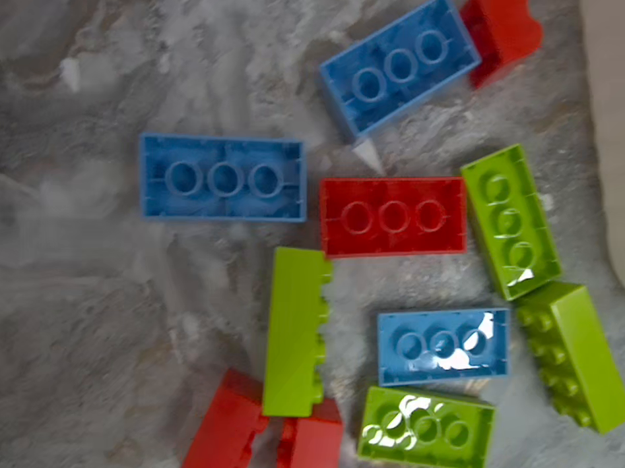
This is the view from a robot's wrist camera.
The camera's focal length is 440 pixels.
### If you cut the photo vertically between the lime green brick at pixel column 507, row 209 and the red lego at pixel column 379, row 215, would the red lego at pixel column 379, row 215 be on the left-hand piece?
yes

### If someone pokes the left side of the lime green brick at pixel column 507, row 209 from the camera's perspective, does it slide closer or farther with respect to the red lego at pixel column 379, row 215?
farther

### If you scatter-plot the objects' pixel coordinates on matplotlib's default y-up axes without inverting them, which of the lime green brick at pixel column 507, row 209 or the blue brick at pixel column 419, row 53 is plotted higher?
the lime green brick

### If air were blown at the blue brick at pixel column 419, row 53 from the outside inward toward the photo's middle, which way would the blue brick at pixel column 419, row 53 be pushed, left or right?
left

